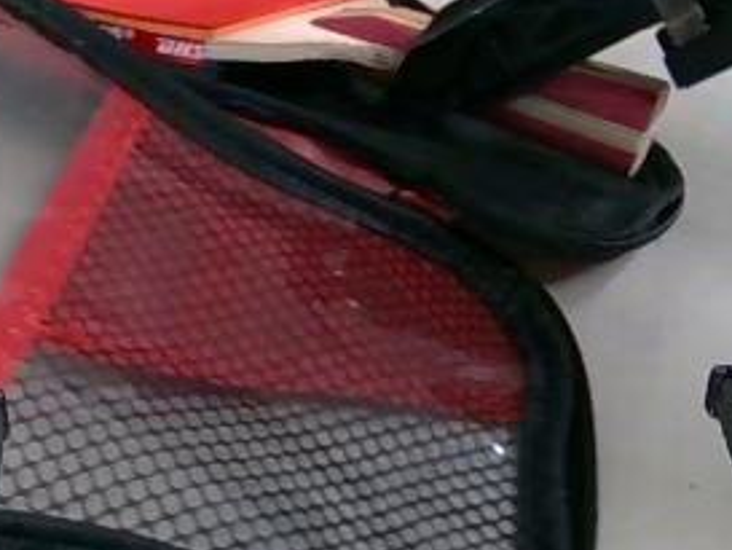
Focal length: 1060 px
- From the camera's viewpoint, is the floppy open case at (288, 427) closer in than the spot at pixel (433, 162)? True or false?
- True
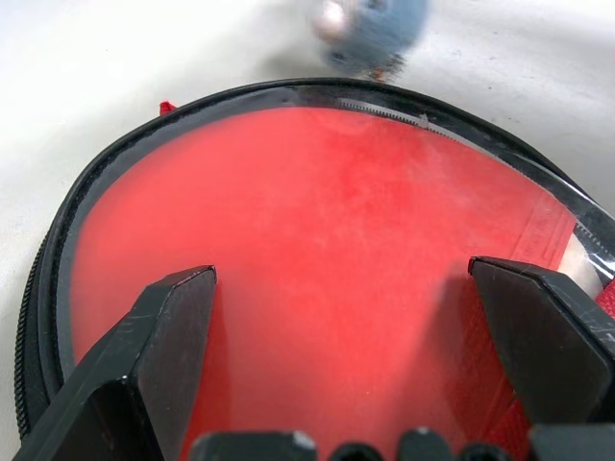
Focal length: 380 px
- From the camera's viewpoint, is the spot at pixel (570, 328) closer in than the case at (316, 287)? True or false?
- True
